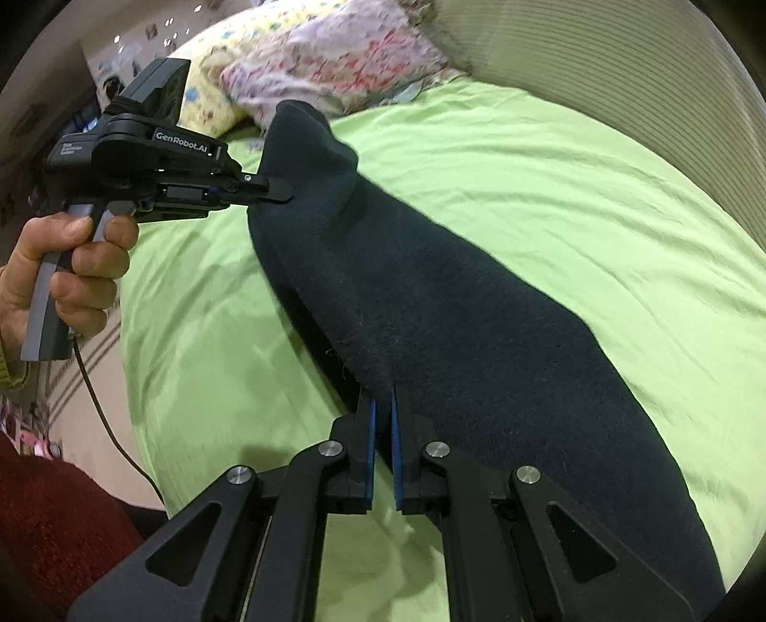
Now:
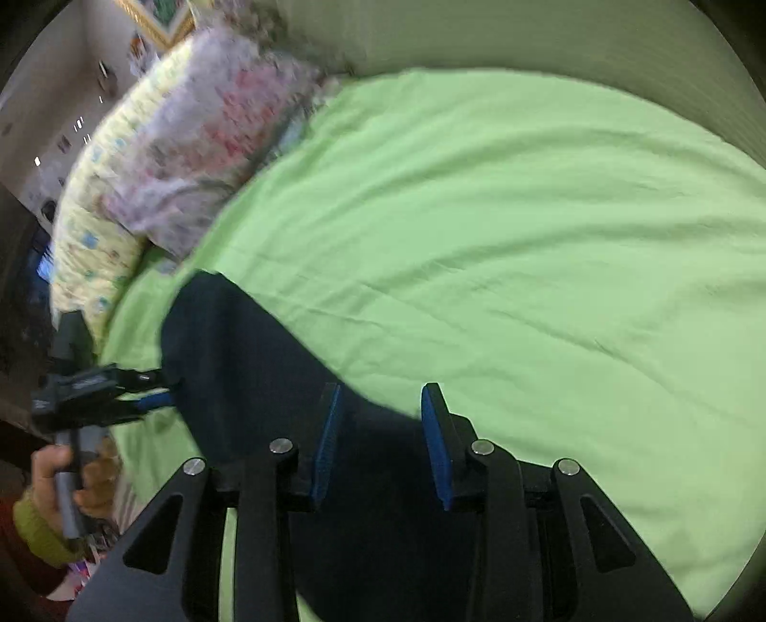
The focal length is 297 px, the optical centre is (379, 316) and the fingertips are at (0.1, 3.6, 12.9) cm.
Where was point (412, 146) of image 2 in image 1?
[507, 133]
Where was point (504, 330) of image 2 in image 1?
[551, 242]
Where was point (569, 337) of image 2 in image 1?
[592, 259]
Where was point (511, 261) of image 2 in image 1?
[560, 211]
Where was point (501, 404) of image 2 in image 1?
[545, 280]
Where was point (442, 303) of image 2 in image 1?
[513, 216]
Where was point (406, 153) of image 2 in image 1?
[502, 135]
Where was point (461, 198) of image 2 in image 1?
[534, 170]
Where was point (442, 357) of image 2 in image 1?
[508, 242]
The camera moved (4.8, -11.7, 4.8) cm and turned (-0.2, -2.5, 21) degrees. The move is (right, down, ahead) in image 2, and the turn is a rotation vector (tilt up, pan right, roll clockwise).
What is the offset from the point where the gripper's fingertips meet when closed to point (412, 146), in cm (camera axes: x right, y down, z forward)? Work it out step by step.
Match in image 1: (507, 133)
Lens distortion: too large to triangulate
Depth by eye ~ 23.5 cm
Right of the camera ~ 3.0 cm
Down from the camera ~ -15.3 cm
Offset = (right, down, depth) - fingertips = (3.0, -15.3, 23.5) - (0.1, 3.6, 12.9) = (2.9, -18.9, 10.6) cm
Between the fingers? no
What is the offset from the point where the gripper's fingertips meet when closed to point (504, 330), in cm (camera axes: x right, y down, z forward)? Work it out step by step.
Match in image 1: (551, 242)
Lens distortion: too large to triangulate
Depth by eye ~ 15.3 cm
Right of the camera ~ 6.9 cm
Down from the camera ~ 0.8 cm
Offset = (right, down, depth) - fingertips = (6.9, 0.8, 15.3) - (0.1, 3.6, 12.9) = (6.8, -2.8, 2.4) cm
Between the fingers? no
